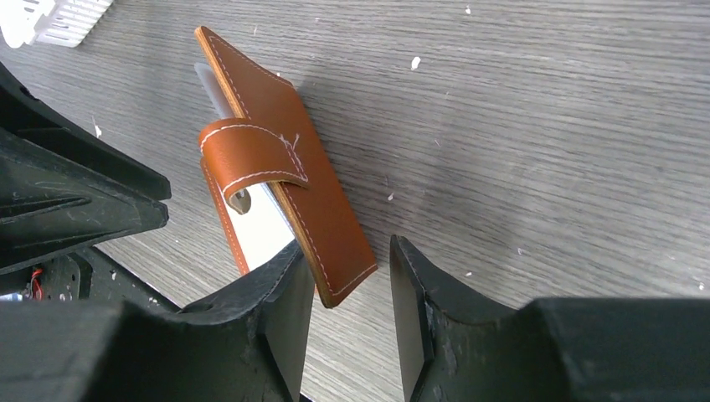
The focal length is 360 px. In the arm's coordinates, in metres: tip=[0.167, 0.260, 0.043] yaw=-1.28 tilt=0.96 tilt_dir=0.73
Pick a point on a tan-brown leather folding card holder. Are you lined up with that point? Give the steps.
Tan-brown leather folding card holder: pixel (314, 201)
Where the gripper would land, going straight down: (349, 243)
Error right in the image ≈ -0.010 m
Error up in the image ≈ 0.016 m
Image right, in the arm's axes = (cos(yaw), sin(yaw)) = (cos(-1.28), sin(-1.28)) = (0.287, -0.958)
Image up, in the arm's axes = (-sin(yaw), cos(yaw)) = (0.958, 0.287)
Move = error right × image right + error up × image up = -0.010 × (0.287, -0.958) + 0.016 × (0.958, 0.287) = (0.012, 0.014) m
Target = tip + move = (0.167, 0.260) + (0.012, 0.014) = (0.179, 0.274) m
Distance to move = √(0.012² + 0.014²) = 0.018 m
Lined up (within 0.02 m)? 0.018 < 0.02, so yes
